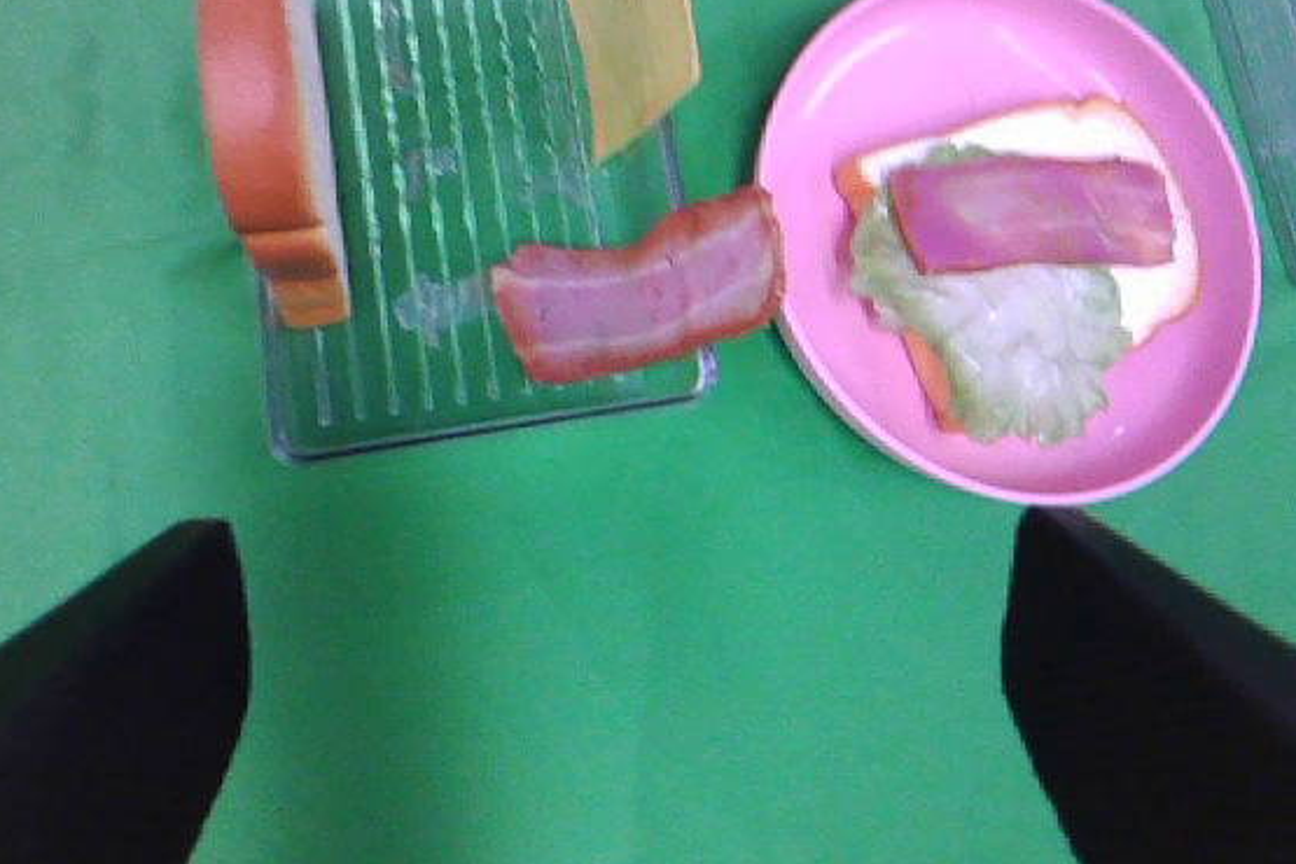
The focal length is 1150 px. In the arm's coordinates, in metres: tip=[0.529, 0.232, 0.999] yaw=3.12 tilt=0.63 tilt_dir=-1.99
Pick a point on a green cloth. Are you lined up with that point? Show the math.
Green cloth: at (666, 657)
Going straight down, the gripper lands at: (378, 559)
Gap right in the image ≈ 0.096 m
Gap up in the image ≈ -0.032 m
Image right, in the arm's axes = (cos(yaw), sin(yaw)) = (cos(3.12), sin(3.12)) = (-1.000, 0.022)
Image up, in the arm's axes = (-sin(yaw), cos(yaw)) = (-0.022, -1.000)
Move = gap right × image right + gap up × image up = 0.096 × (-1.000, 0.022) + (-0.032) × (-0.022, -1.000) = (-0.095, 0.034) m
Goal = tip + move = (0.529, 0.232) + (-0.095, 0.034) = (0.434, 0.266) m
Distance to move = √((-0.095)² + 0.034²) = 0.101 m
Lined up (within 0.02 m)? 0.101 ≥ 0.02, so no
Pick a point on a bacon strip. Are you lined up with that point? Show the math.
Bacon strip: at (589, 314)
Going straight down, the gripper lands at: (378, 559)
Gap right in the image ≈ 0.063 m
Gap up in the image ≈ 0.080 m
Image right, in the arm's axes = (cos(yaw), sin(yaw)) = (cos(3.12), sin(3.12)) = (-1.000, 0.022)
Image up, in the arm's axes = (-sin(yaw), cos(yaw)) = (-0.022, -1.000)
Move = gap right × image right + gap up × image up = 0.063 × (-1.000, 0.022) + 0.080 × (-0.022, -1.000) = (-0.065, -0.079) m
Goal = tip + move = (0.529, 0.232) + (-0.065, -0.079) = (0.464, 0.153) m
Distance to move = √((-0.065)² + (-0.079)²) = 0.102 m
Lined up (within 0.02 m)? 0.102 ≥ 0.02, so no
